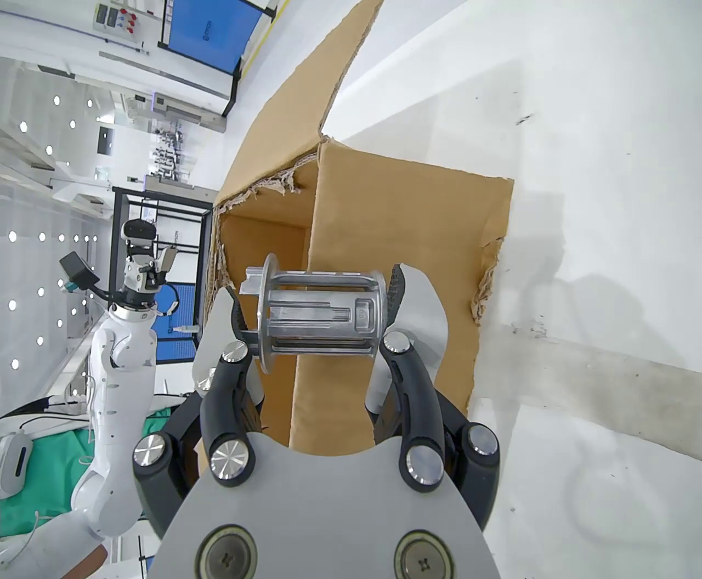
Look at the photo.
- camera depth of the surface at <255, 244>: 1.2 feet
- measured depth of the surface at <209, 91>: 12.1 feet
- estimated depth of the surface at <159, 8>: 9.4 feet
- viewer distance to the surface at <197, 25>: 9.7 feet
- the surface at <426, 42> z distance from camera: 0.9 feet
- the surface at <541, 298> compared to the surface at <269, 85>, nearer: the surface at <541, 298>
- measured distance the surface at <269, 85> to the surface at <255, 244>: 10.6 feet
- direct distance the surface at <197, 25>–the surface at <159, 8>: 1.6 feet
